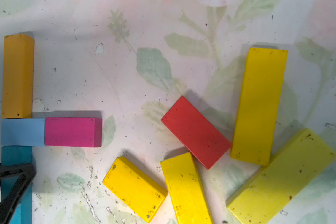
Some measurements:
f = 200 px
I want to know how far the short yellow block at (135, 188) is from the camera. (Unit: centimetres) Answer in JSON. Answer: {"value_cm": 19.0}
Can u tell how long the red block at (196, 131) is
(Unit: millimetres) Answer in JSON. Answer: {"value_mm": 59}
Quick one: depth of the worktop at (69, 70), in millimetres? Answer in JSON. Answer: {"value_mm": 230}
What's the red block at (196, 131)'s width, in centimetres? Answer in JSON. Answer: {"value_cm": 2.9}
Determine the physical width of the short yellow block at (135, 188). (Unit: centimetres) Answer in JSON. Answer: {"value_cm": 3.3}
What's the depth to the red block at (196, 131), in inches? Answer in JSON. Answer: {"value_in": 7.0}
